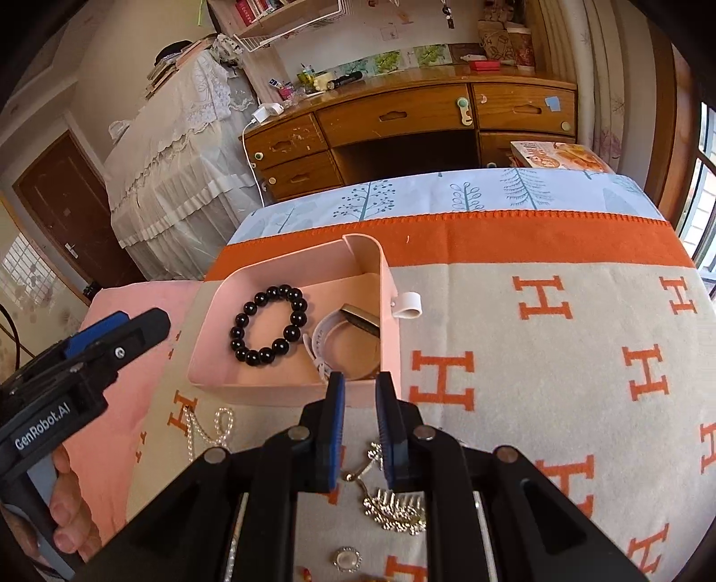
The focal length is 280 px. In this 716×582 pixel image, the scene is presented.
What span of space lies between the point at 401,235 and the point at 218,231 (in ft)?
3.971

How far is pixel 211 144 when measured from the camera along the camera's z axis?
86.5cm

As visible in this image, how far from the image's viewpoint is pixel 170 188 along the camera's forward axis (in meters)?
0.995

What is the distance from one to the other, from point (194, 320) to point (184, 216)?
45.39 inches

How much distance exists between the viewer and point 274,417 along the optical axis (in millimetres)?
203

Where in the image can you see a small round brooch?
(347,560)

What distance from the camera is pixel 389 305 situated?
19.2cm

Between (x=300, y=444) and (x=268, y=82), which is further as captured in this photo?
(x=268, y=82)

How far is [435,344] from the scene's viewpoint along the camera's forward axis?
19.7cm

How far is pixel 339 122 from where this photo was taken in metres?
0.742

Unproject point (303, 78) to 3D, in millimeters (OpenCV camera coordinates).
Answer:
(-263, -1088, 932)

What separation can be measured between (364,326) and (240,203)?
1.077 m

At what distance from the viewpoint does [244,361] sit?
240 millimetres

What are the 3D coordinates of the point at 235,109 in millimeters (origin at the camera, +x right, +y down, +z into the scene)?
(-535, -860, 857)

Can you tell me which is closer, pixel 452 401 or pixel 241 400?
pixel 452 401

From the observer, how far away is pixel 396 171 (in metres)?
1.092

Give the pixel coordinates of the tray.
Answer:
(287, 264)

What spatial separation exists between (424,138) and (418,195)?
0.722 metres

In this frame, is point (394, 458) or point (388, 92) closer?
point (394, 458)
